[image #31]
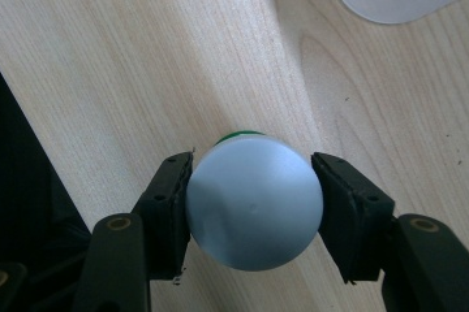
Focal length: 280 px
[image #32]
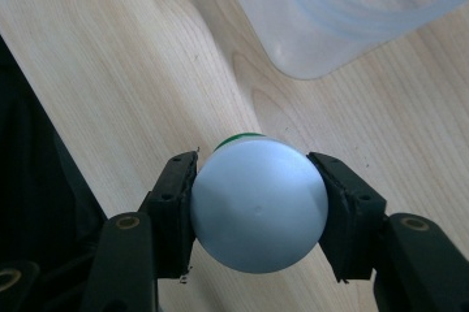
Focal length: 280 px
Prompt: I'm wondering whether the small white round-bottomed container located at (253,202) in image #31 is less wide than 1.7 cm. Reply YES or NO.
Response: NO.

